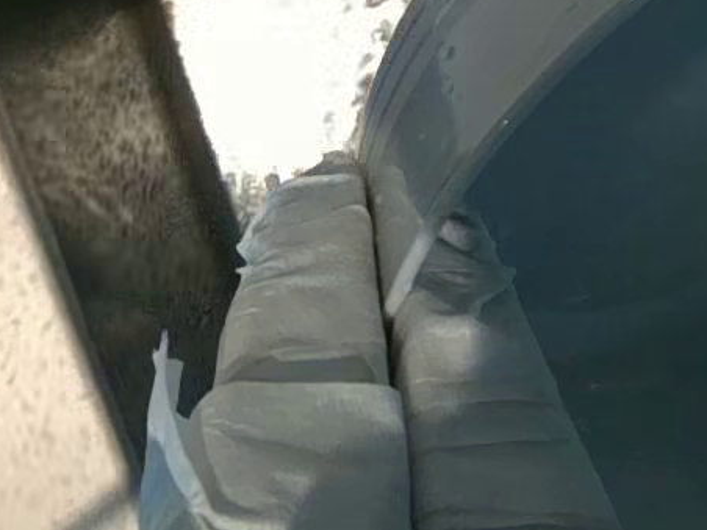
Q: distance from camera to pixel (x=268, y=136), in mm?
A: 473 mm.
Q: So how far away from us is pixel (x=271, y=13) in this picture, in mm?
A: Roughly 460 mm.
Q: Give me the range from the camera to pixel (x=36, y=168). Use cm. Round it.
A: Close to 28 cm.
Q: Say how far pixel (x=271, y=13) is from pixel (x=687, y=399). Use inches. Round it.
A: Approximately 12 in.
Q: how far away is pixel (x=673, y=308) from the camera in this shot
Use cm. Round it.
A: Looks like 20 cm.
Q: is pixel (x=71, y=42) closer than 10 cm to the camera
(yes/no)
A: No.
